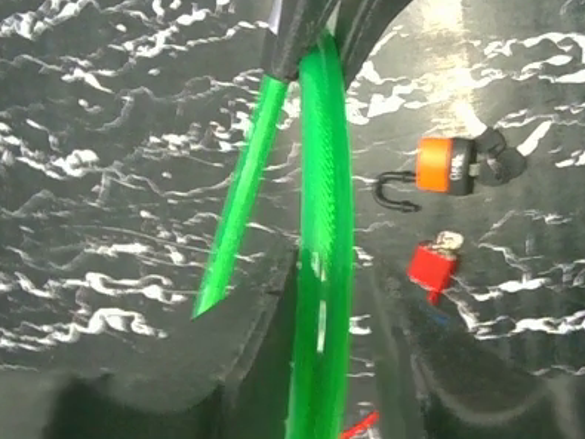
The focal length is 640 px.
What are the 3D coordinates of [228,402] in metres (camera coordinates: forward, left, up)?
(0.077, 0.007, -0.021)

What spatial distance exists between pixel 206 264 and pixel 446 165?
10.30 inches

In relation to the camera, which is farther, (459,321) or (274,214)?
(274,214)

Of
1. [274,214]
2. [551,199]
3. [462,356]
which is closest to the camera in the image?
[462,356]

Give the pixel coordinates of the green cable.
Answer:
[323,270]

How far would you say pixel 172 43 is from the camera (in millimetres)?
625

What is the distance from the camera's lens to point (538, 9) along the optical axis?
480 mm

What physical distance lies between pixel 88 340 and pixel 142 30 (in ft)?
1.10

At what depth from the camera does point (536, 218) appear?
50.0 centimetres

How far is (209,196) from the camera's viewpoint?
629 mm

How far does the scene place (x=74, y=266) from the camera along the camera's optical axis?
28.07 inches

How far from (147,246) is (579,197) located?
1.366ft

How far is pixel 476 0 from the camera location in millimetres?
499

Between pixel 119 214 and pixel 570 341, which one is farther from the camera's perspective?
pixel 119 214

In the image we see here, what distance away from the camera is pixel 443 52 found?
1.690 ft

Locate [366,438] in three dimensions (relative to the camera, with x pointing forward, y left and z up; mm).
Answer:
(589, -69, -198)

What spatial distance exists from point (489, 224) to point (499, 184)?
36mm

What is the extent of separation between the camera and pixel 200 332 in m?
0.10
